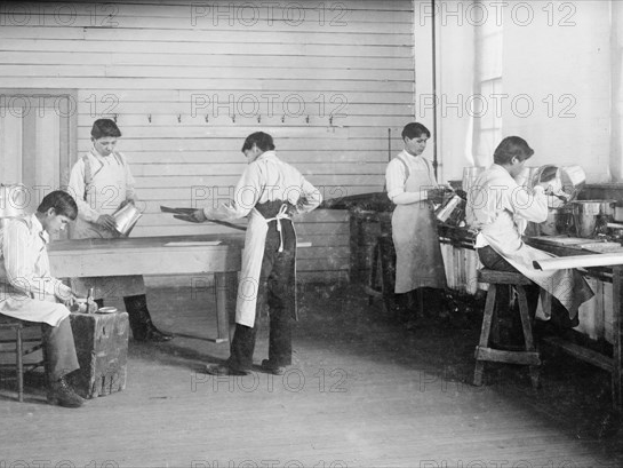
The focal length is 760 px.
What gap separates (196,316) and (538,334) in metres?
3.21

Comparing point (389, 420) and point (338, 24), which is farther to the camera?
point (338, 24)

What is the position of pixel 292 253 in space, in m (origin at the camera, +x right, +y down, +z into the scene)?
(-0.14, 0.14, 5.30)

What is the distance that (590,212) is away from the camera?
4.79 metres

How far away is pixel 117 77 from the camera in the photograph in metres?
8.85

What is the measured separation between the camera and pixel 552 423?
4.08 metres

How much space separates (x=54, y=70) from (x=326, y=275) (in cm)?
404

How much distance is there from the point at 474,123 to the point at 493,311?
3.91 meters

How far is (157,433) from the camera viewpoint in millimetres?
4010

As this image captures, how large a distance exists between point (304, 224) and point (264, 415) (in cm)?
517

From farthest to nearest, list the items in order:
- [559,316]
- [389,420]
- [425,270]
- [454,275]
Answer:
[454,275] > [425,270] > [559,316] > [389,420]

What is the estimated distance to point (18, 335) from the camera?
4.64 metres

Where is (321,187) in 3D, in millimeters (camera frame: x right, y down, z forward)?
(126, -577, 9322)

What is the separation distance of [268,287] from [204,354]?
3.18ft

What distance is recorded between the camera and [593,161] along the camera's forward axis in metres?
5.99

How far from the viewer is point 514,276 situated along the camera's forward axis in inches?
190

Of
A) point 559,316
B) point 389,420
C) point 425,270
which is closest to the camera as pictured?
point 389,420

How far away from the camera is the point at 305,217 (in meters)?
9.35

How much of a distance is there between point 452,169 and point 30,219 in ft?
18.6

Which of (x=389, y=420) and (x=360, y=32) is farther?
(x=360, y=32)

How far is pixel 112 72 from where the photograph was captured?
348 inches

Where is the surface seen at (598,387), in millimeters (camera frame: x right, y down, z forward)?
(1801, 962, 4775)

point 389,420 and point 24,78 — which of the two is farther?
point 24,78
